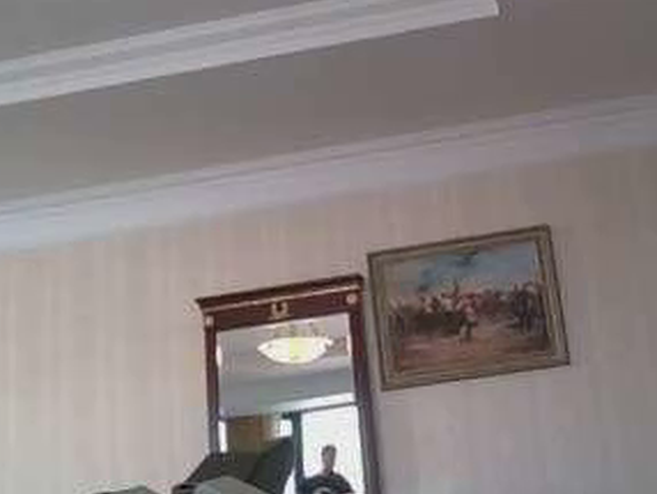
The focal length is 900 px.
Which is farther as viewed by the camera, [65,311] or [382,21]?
[65,311]

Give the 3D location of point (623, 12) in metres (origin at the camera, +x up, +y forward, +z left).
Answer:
(0.839, 3.092, -1.049)

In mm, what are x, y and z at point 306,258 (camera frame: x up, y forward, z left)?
(-51, 4086, 87)

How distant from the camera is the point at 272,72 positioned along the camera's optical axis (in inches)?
132.65

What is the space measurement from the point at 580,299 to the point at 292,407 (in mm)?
1300

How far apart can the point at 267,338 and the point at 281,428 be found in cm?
40.1

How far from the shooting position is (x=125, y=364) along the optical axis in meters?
4.206

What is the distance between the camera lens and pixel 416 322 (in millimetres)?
3856

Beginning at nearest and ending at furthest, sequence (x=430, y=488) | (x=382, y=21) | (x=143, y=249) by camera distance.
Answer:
(x=382, y=21) → (x=430, y=488) → (x=143, y=249)

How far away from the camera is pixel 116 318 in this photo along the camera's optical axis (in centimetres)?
427.4

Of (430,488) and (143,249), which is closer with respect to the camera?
(430,488)

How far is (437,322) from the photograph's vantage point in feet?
12.570

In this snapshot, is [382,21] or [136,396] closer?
[382,21]

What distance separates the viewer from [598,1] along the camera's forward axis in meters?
3.014

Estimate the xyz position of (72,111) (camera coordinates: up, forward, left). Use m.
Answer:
(0.515, 3.590, 0.955)

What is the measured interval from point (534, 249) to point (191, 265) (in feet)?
5.105

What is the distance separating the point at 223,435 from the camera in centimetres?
390.7

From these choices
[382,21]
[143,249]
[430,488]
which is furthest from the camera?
[143,249]

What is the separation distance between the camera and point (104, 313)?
4298 millimetres

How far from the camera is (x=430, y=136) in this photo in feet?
13.189

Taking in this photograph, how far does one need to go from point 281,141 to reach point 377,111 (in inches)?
18.79

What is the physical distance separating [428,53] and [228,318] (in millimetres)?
1500

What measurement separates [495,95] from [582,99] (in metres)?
0.416
